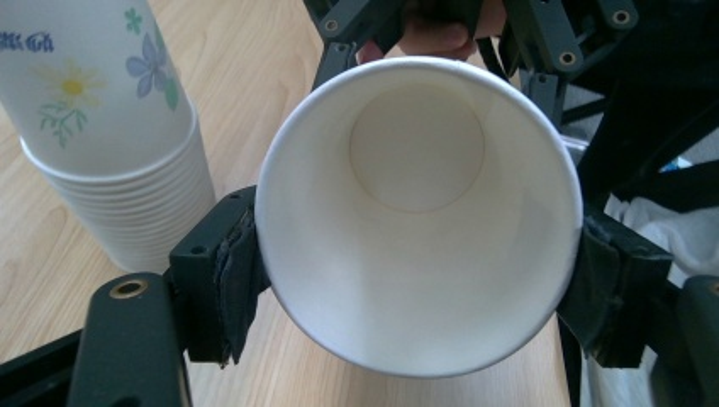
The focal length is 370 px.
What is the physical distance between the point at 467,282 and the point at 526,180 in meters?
0.03

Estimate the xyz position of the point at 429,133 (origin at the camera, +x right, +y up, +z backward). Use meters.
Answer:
(0.025, 0.025, -0.131)

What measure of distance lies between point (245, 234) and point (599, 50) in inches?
5.39

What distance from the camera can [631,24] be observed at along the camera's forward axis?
127 mm

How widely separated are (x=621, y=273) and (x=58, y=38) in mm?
167

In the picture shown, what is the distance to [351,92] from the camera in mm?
87

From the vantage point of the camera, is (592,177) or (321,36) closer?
(321,36)

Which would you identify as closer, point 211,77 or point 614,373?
point 614,373

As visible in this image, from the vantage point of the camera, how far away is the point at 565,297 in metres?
0.09

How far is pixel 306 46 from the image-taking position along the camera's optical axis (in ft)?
1.31

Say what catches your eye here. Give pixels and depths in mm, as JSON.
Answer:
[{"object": "cup", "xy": [416, 221], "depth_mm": 145}]

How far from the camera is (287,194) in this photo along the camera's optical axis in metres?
0.09

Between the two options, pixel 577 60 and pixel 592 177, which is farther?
pixel 592 177

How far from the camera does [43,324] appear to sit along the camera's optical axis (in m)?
0.20

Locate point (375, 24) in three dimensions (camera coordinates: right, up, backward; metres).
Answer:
(0.006, 0.071, -0.145)

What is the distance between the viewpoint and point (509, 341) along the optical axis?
86 mm

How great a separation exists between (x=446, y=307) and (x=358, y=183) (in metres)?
0.07

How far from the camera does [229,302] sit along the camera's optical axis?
0.254 ft
